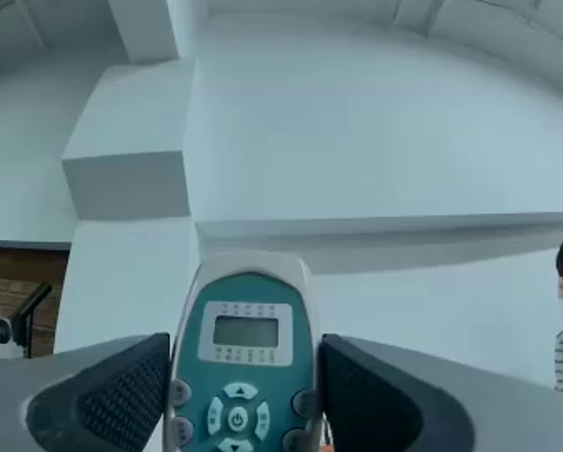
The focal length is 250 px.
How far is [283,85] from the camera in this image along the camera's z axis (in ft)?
3.555

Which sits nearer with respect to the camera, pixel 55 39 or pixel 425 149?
pixel 425 149

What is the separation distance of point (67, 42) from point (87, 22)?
0.895 ft

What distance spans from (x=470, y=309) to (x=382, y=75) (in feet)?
3.973

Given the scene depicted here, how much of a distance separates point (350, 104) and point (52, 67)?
1.972 meters

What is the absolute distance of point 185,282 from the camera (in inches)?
25.88

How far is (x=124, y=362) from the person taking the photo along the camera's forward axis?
6.0cm

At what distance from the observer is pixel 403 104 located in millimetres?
1135

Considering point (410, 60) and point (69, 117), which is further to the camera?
point (410, 60)

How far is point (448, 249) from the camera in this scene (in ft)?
3.347

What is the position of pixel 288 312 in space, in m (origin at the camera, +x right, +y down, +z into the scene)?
(0.003, 0.034, 0.098)

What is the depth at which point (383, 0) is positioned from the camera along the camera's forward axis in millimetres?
1409

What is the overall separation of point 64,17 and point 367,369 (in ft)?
7.973

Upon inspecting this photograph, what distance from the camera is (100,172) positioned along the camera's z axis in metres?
0.632

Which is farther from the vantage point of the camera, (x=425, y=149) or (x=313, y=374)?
(x=425, y=149)

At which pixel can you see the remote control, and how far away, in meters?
(239, 404), 0.076 meters

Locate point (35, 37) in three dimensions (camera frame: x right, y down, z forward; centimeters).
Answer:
(-187.2, -148.7, 109.4)

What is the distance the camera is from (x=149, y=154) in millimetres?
634
